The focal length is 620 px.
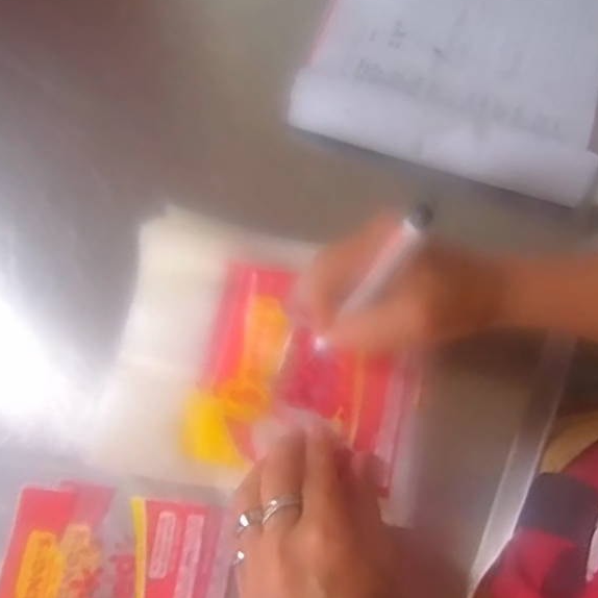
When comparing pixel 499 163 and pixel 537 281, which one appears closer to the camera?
pixel 537 281

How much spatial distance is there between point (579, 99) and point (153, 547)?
1.361ft

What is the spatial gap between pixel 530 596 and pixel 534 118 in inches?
12.03

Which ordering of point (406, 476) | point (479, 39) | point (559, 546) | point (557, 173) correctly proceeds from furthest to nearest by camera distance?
point (479, 39) → point (557, 173) → point (406, 476) → point (559, 546)

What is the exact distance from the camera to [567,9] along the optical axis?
0.473 meters

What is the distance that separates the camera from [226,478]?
1.186 ft

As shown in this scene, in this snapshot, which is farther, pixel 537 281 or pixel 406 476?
pixel 406 476

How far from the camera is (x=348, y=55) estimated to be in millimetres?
454

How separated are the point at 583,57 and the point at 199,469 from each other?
401 millimetres

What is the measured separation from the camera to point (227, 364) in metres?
0.365

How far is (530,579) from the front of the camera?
30.9cm

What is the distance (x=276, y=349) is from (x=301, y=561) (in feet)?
0.398

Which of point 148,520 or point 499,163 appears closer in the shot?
point 148,520

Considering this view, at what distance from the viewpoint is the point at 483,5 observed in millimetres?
475

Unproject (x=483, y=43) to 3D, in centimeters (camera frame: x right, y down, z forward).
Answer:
(14.3, -19.8, 46.2)

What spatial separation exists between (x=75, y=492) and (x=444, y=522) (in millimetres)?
249

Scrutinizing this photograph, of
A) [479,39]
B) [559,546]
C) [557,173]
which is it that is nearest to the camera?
[559,546]

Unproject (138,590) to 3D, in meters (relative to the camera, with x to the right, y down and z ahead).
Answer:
(-0.089, 0.161, 0.360)

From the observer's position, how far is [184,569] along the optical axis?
1.197 feet

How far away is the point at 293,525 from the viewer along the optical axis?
298 millimetres

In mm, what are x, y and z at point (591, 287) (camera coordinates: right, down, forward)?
(150, -7, 316)

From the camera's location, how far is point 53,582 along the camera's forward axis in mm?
362

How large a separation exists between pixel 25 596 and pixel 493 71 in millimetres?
457
